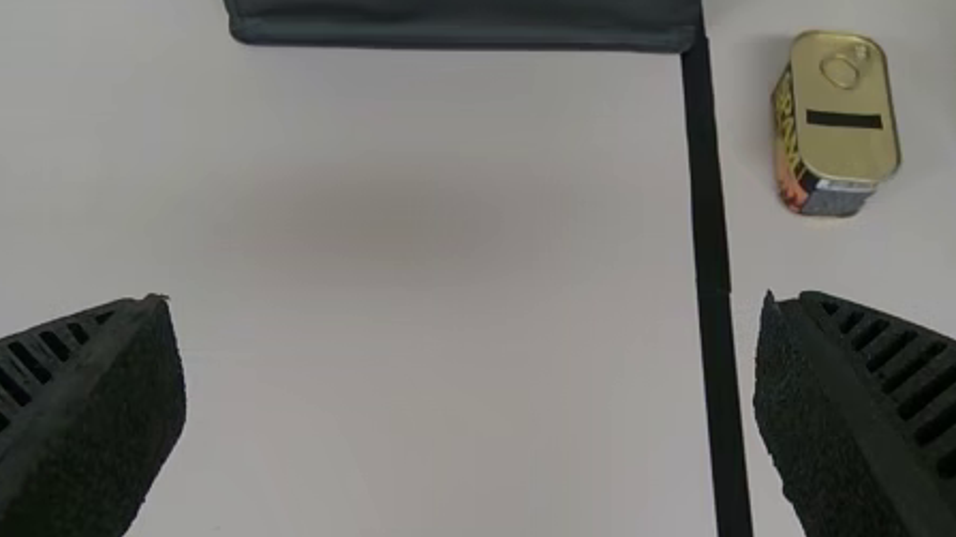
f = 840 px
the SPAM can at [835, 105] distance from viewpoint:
47 cm
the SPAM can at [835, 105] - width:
6 cm
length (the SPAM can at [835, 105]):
11 cm
